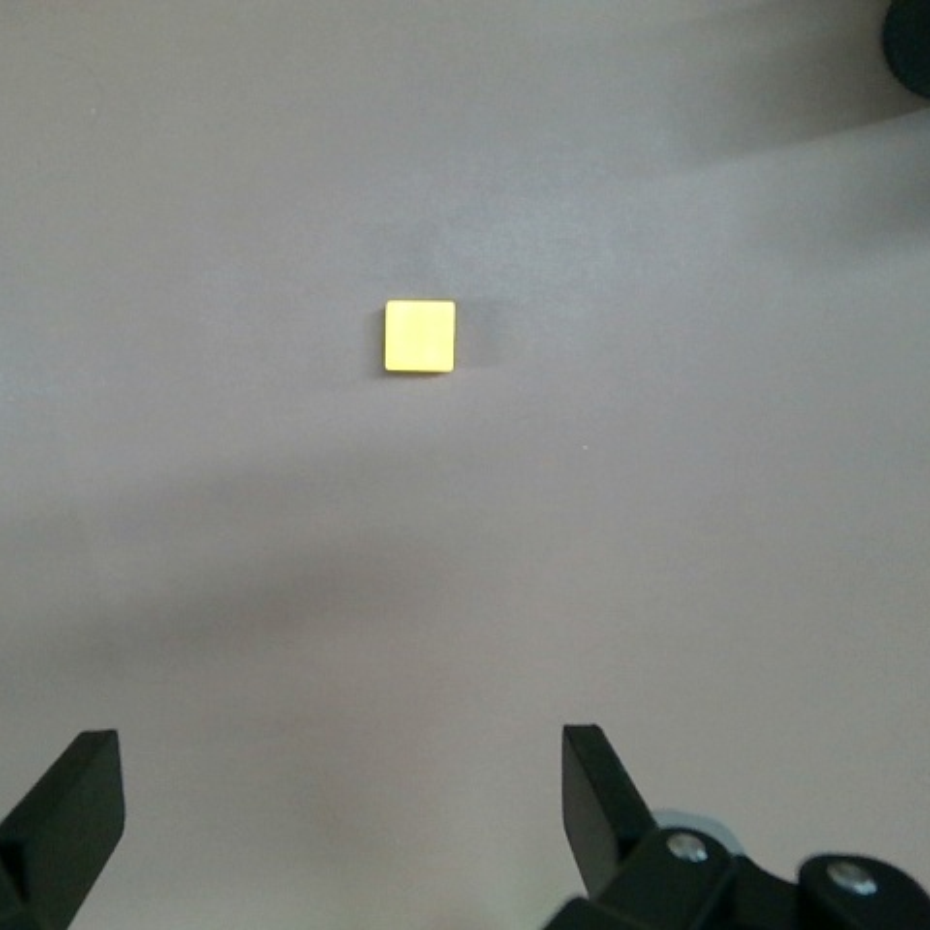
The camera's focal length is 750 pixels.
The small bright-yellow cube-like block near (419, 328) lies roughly 41.8 cm from the fingertips.
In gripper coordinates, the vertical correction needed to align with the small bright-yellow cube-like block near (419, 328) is 11.6 cm up.
